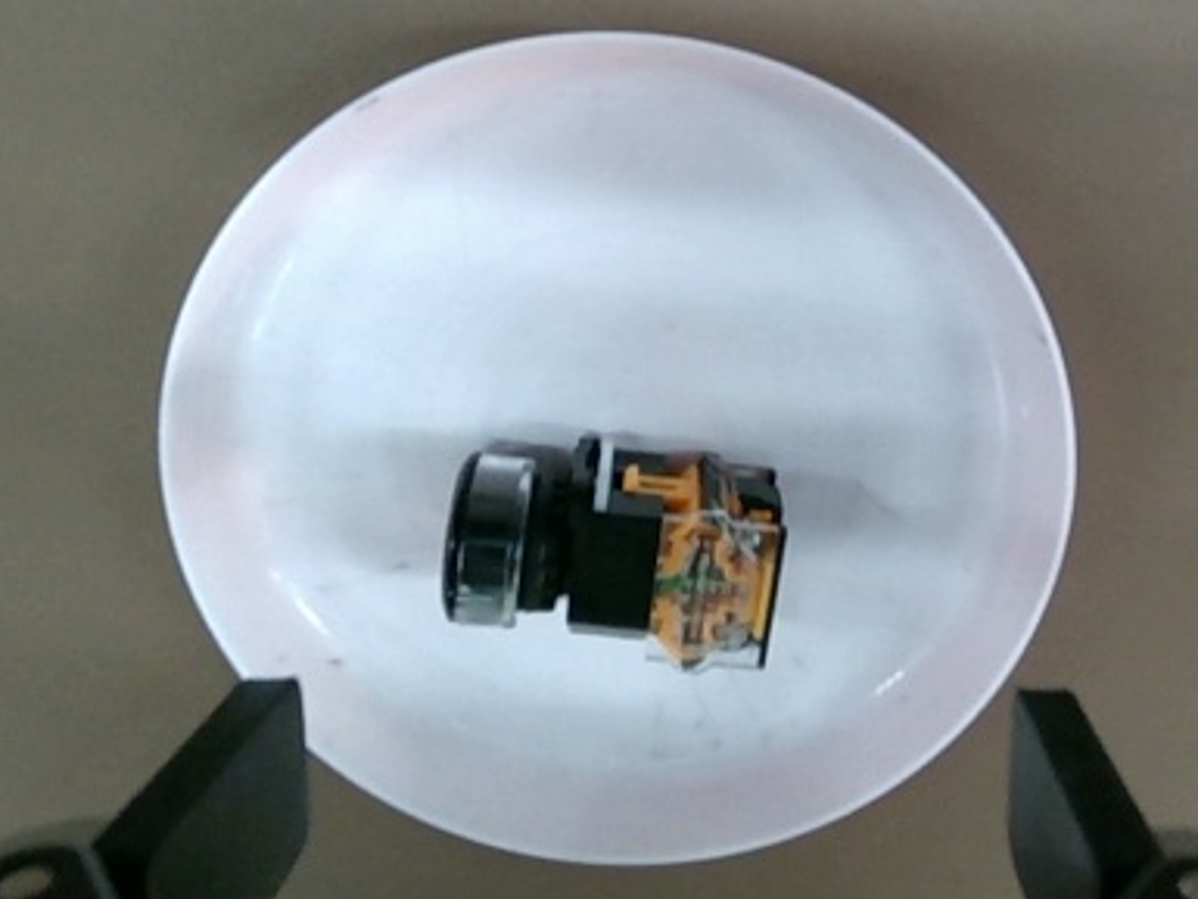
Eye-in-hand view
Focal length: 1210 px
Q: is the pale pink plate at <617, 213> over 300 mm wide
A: No
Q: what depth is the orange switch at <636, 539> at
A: About 237 mm
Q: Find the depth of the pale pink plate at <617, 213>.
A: About 248 mm
